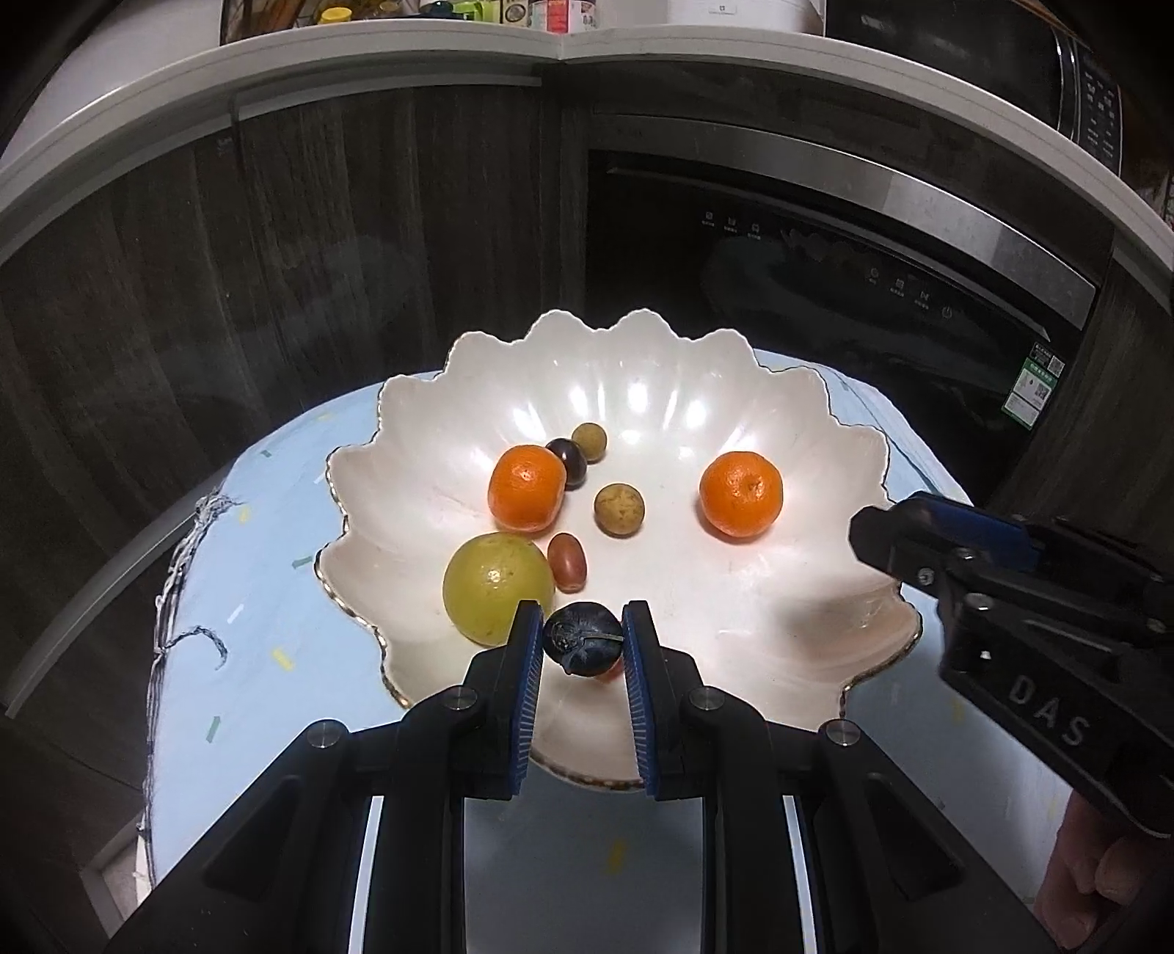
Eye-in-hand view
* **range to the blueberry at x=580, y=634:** 0.11 meters
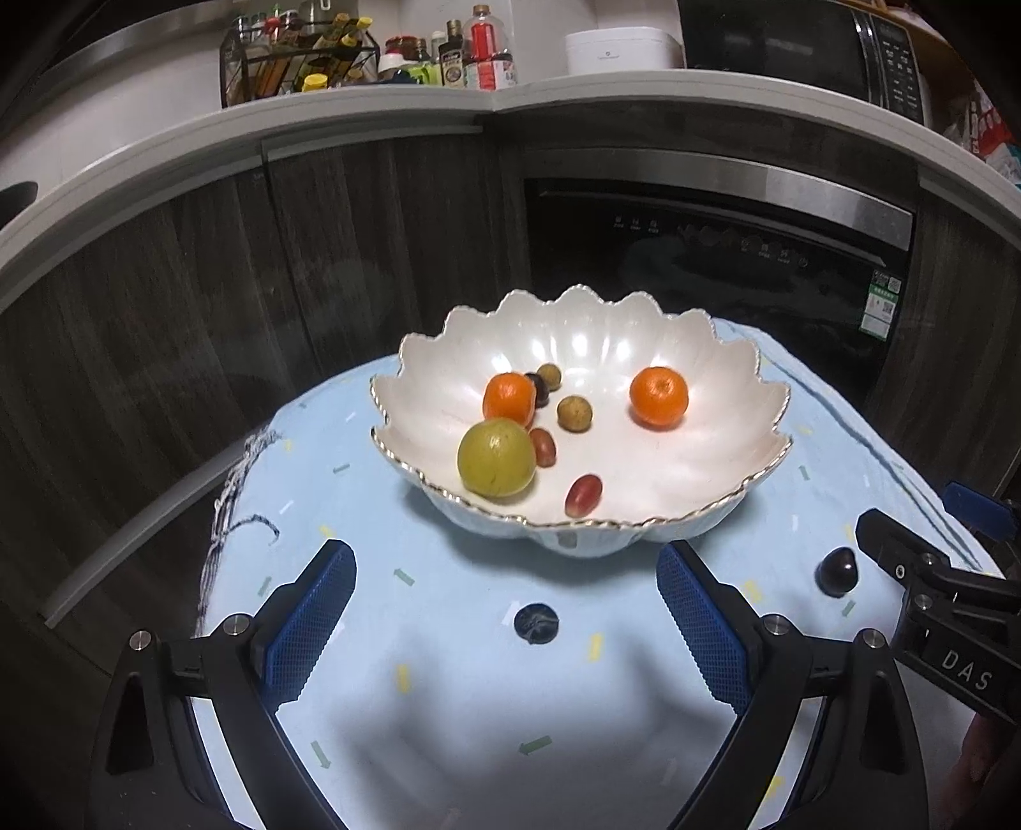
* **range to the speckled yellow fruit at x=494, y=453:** 0.22 meters
